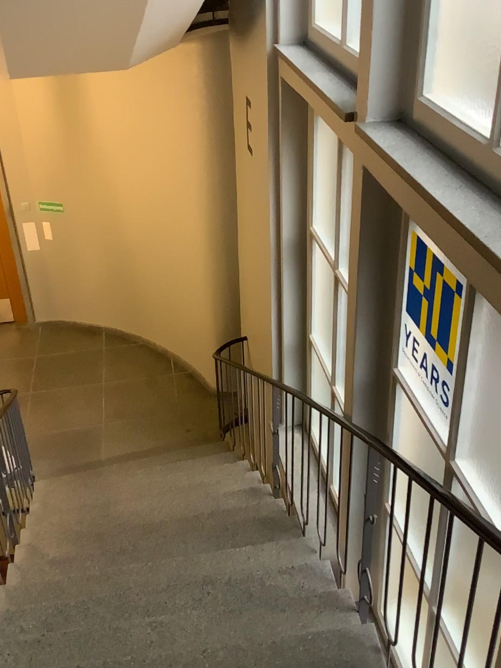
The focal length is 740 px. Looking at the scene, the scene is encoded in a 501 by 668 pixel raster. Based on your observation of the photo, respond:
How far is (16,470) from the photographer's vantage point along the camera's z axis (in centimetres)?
496

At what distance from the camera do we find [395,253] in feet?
10.5

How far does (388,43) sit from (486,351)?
122 cm

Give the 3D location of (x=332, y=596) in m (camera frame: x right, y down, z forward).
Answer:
(0.37, 1.19, 3.42)

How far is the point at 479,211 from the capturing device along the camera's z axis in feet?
7.01

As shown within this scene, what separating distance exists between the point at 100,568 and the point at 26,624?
0.62 m

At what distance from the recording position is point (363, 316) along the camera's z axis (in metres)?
3.50

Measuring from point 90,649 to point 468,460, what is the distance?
1.65 meters

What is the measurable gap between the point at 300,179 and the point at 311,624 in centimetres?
276

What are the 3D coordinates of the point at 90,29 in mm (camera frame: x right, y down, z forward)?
(-868, -1651, 3965)

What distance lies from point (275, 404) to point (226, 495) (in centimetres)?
79

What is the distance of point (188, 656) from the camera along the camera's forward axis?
9.50ft

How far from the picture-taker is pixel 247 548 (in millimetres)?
4010

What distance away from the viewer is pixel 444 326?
2793mm

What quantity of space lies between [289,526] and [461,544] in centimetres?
200

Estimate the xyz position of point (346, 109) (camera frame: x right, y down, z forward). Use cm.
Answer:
(41, -97, 315)

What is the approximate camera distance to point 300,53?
4030 millimetres

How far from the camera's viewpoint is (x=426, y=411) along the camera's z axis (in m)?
3.06
